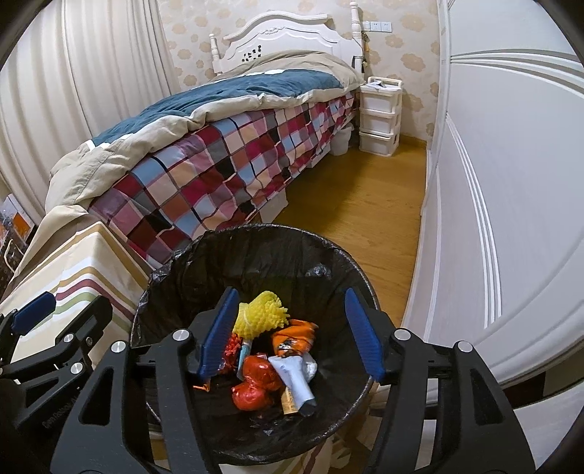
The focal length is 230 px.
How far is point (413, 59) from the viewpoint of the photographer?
113.4cm

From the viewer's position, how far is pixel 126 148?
36.5 centimetres

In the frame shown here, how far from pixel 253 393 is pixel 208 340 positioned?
209 millimetres

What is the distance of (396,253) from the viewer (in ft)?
3.029

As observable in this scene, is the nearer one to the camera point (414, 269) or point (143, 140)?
point (143, 140)

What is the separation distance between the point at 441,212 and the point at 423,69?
4.730 ft

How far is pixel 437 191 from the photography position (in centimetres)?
71.9

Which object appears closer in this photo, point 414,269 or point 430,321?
point 430,321

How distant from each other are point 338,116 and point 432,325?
4.096ft

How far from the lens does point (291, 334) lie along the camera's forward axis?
0.830 ft

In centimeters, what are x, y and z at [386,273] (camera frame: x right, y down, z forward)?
(38.5, 15.6, 86.2)

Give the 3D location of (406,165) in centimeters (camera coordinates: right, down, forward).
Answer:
(81.7, -50.6, 142.8)

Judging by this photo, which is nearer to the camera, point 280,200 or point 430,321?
point 430,321

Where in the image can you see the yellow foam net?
(261, 315)

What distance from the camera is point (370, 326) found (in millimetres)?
82

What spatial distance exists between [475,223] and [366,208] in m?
0.884

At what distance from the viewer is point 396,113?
1344 mm

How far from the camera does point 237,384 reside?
0.788 ft
